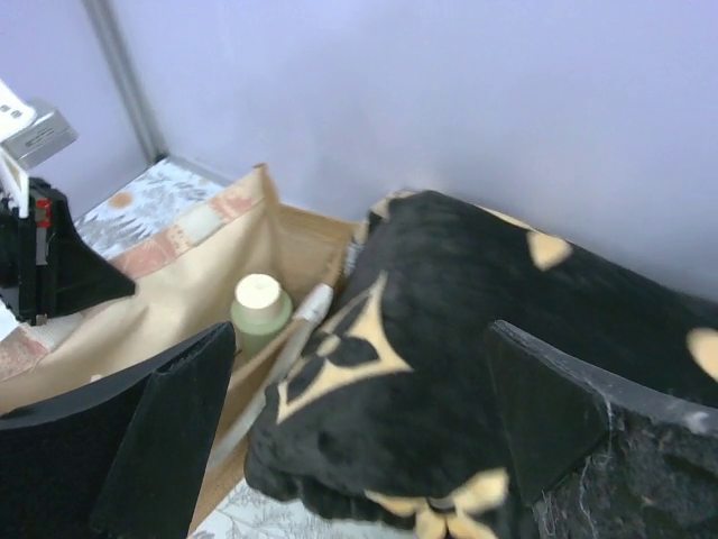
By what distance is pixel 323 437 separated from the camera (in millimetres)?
384

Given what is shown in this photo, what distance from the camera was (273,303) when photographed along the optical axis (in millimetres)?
464

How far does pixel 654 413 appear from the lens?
7.1cm

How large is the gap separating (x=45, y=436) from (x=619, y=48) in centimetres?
47.3

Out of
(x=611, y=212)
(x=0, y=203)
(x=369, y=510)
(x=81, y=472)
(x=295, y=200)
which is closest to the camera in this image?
(x=81, y=472)

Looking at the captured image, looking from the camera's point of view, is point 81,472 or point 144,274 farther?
point 144,274

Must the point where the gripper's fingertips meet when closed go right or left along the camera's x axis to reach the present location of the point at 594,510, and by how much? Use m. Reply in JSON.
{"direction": "right", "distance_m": 0.044}

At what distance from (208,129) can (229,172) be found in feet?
0.282

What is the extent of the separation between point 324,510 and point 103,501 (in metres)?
0.383

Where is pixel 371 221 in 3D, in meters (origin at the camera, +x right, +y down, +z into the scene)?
(0.012, -0.072, 0.601)

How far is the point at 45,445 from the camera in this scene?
0.062 metres

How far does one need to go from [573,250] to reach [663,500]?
398 millimetres

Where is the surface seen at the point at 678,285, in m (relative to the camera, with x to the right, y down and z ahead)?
(0.369, 0.013, 0.509)

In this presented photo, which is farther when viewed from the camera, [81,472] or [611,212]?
[611,212]

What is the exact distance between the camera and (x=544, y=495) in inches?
4.04

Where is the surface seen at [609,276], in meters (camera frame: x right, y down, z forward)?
(0.224, 0.002, 0.396)

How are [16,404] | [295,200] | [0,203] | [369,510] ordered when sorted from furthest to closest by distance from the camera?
1. [295,200]
2. [369,510]
3. [16,404]
4. [0,203]

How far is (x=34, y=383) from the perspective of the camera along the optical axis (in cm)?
34.5

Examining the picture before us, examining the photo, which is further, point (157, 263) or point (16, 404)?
point (157, 263)

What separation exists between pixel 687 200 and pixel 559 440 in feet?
1.513

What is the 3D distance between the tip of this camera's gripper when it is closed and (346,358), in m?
0.244

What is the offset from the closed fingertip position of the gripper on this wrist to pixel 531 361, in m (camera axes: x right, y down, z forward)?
(0.043, 0.003, -0.039)

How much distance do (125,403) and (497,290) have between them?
13.21 inches

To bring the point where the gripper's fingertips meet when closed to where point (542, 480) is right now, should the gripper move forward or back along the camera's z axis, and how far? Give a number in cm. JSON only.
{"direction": "back", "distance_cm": 4.5}

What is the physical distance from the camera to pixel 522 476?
11.8 centimetres

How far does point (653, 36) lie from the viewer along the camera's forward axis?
0.364 m

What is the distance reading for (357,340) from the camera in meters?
0.389
